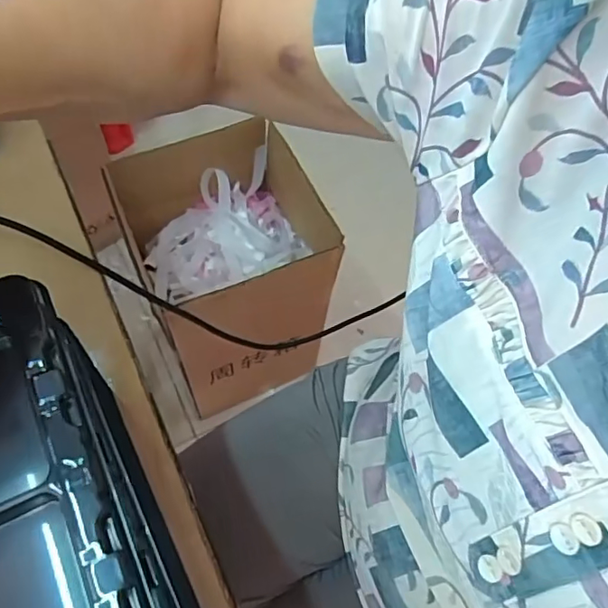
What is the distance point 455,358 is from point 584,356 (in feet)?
0.220

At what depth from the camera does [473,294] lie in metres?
0.266

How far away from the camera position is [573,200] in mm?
234

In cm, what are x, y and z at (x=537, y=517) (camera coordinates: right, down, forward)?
(10.7, 9.8, 25.3)

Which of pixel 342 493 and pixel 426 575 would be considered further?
pixel 342 493

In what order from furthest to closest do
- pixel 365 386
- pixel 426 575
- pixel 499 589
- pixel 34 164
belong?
pixel 365 386
pixel 34 164
pixel 426 575
pixel 499 589

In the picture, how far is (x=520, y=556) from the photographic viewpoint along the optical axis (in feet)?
0.856

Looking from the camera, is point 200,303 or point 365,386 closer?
point 365,386

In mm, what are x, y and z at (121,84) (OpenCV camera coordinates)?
(-99, -119, 289)

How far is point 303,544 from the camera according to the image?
480 mm

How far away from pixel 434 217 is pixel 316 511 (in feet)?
1.012

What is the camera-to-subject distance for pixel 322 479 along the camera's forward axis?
0.485 m

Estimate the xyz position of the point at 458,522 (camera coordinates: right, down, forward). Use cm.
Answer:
(8.1, 11.5, 29.0)

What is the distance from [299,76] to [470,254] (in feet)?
0.457

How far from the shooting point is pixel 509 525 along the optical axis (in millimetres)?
265

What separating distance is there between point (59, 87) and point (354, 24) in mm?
148

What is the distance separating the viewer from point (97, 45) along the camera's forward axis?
263mm

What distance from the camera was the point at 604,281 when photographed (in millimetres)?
213

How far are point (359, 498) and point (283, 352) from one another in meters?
0.580

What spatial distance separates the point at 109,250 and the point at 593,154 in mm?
1178

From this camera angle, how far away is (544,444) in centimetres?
24.4

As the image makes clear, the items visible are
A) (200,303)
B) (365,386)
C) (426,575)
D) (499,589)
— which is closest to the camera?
(499,589)

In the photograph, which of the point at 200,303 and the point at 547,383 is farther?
the point at 200,303
